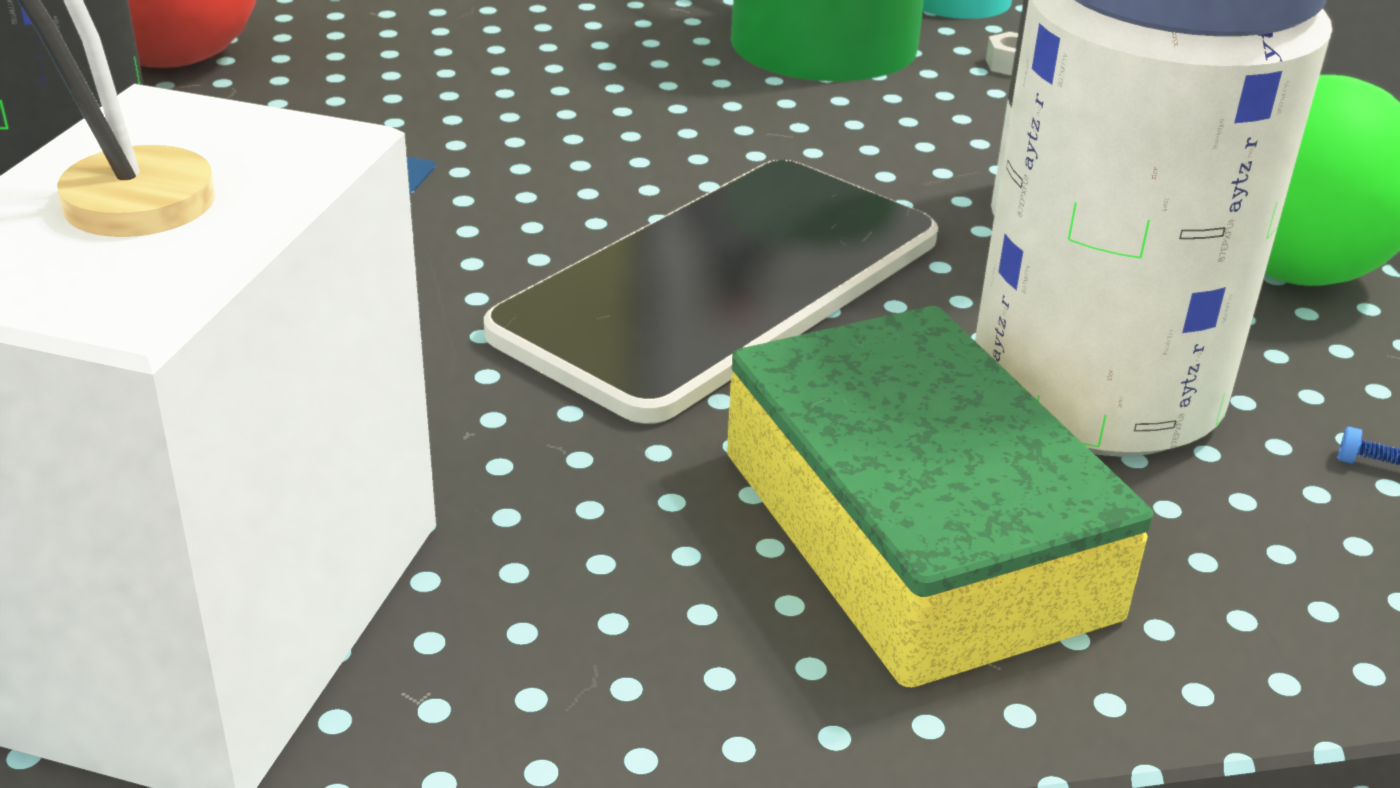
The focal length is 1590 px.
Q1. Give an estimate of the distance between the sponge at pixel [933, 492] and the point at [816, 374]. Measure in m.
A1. 0.052 m

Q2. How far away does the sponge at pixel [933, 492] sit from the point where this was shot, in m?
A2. 0.360 m

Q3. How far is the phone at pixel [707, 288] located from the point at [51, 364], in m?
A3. 0.244 m

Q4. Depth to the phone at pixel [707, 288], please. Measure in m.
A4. 0.479 m

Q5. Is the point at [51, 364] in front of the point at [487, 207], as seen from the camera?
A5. yes

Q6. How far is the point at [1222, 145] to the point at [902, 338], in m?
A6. 0.092 m

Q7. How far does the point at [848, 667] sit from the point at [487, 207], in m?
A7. 0.237 m

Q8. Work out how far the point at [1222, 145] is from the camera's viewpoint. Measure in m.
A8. 0.371 m

